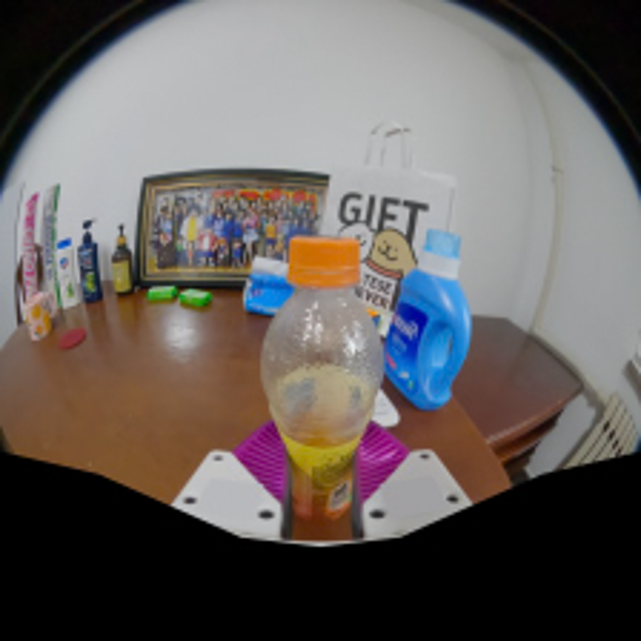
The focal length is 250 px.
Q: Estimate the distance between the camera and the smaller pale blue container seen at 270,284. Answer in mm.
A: Depth: 544 mm.
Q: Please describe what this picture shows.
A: The picture shows a gripper at a clear plastic bottle of yellow liquid on a brown table, with a gift bag, a framed group photograph and various other bottles against a white wall behind it.
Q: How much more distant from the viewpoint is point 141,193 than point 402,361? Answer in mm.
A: 167 mm, approximately.
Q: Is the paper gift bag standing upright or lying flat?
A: The gift bag is standing upright.
